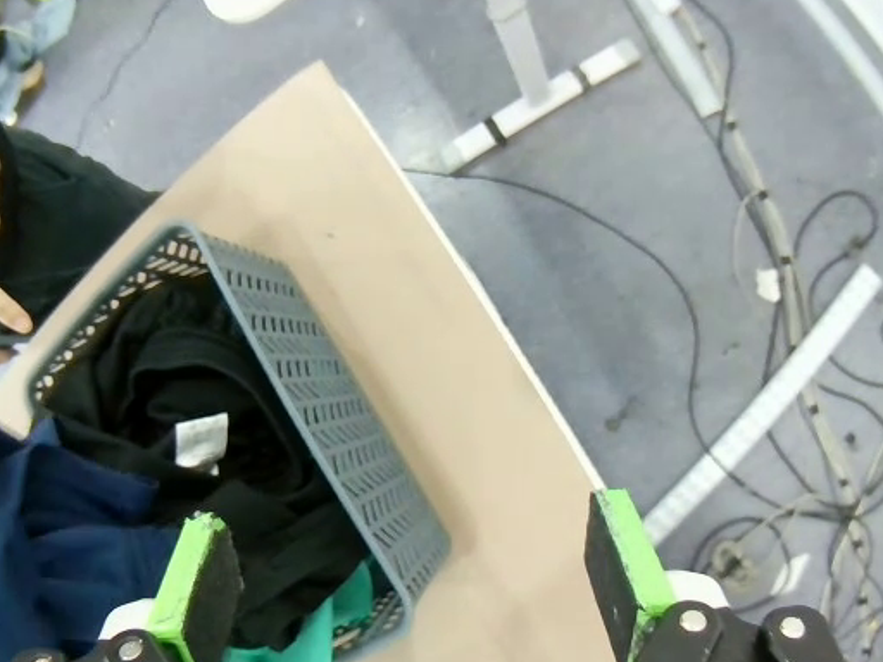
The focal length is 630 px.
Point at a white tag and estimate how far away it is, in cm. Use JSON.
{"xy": [200, 437], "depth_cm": 36.5}
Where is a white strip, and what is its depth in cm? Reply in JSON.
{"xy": [782, 388], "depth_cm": 113.9}
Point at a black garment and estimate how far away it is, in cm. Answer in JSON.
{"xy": [173, 362], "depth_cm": 35.6}
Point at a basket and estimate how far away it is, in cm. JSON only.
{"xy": [364, 468], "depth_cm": 39.7}
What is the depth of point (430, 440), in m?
0.46
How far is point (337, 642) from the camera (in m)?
0.38
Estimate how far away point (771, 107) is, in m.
1.13
